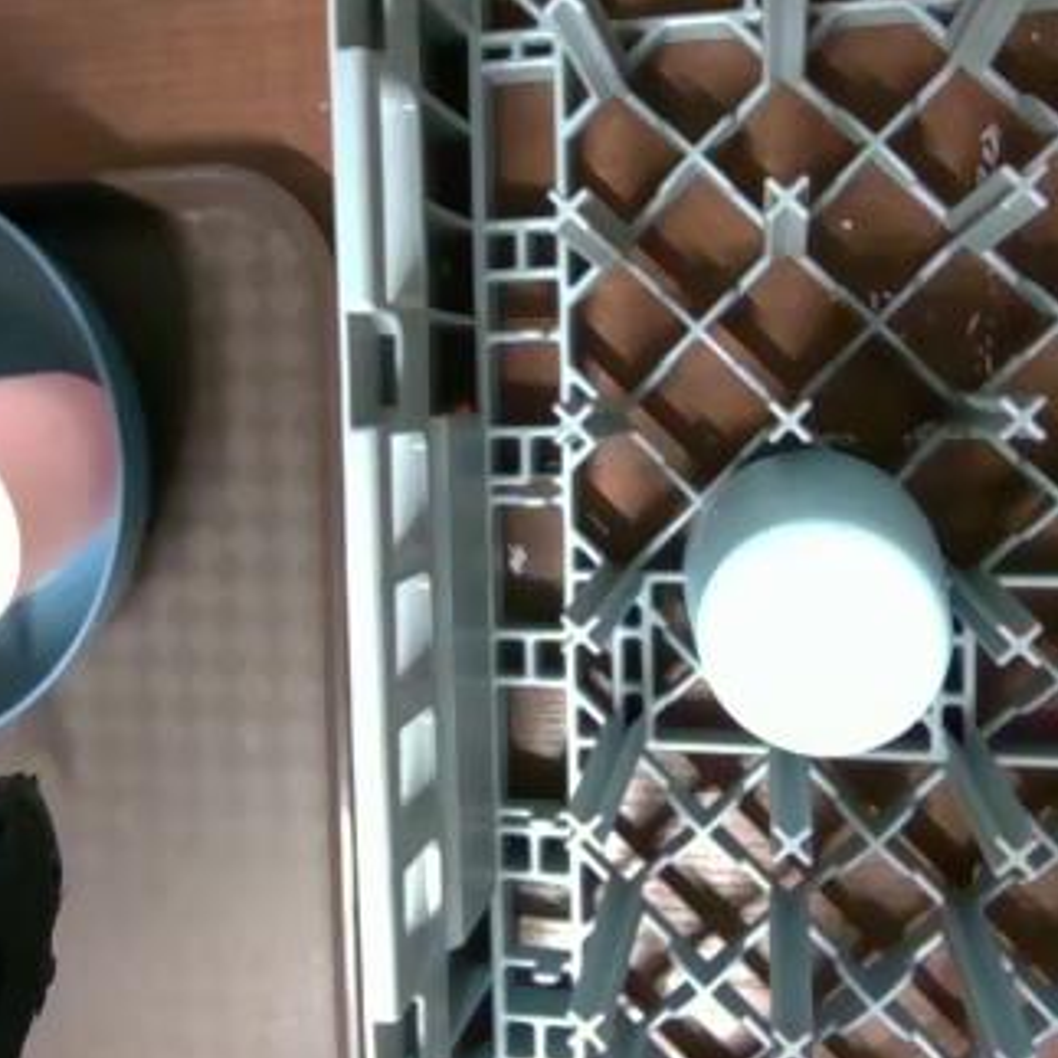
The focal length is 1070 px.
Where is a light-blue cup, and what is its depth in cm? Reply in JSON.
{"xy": [820, 601], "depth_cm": 24.0}
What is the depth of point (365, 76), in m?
0.270
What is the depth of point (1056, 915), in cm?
33.5
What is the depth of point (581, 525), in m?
0.358
